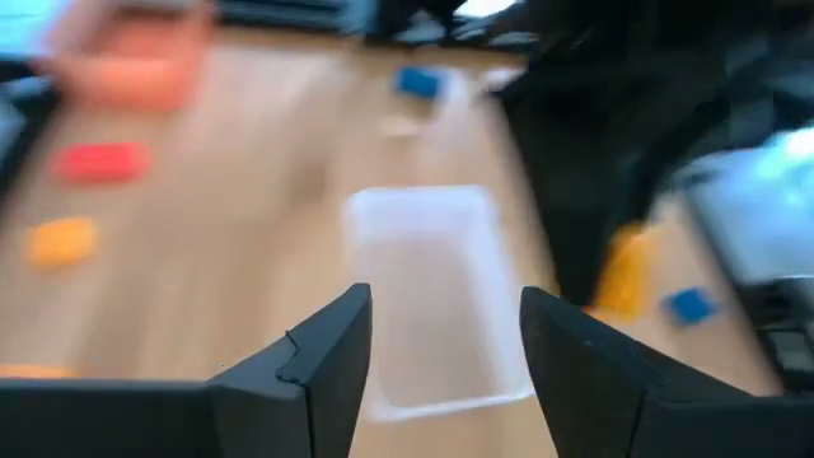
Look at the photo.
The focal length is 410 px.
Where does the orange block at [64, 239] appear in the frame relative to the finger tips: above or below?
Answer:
The orange block at [64, 239] appears above the finger tips in the frame.
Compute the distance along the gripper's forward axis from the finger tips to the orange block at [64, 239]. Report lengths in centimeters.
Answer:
It's 22.7 centimeters.
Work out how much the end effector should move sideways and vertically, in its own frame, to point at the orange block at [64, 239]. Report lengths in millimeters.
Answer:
It's 306 millimeters to the left and 68 millimeters down.
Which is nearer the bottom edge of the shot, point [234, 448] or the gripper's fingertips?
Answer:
Point [234, 448] is nearer the bottom of the shot than the gripper's fingertips.
